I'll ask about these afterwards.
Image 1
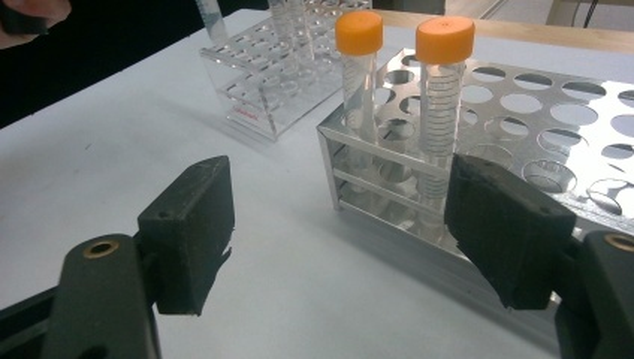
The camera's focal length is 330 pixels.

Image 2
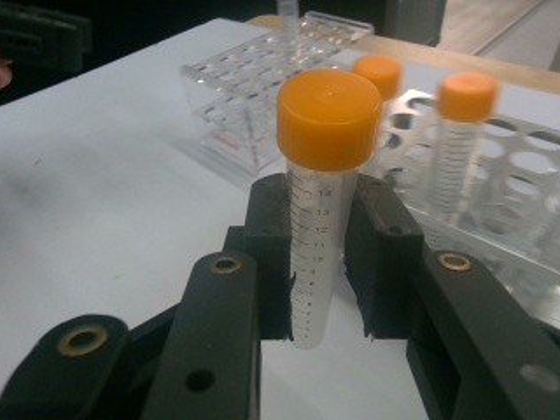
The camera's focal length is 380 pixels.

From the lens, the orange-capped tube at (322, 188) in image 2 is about 7.3 cm away.
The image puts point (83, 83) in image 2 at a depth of 47.2 cm.
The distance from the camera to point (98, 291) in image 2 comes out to 24.5 cm.
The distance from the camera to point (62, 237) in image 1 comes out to 25.6 cm.
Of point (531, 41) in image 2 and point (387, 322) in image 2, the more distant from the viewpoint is point (531, 41) in image 2.
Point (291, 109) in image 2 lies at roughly 6.3 cm from the camera.
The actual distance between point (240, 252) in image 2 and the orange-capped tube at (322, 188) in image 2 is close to 2.0 cm.
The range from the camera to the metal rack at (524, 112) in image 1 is 16.0 cm.
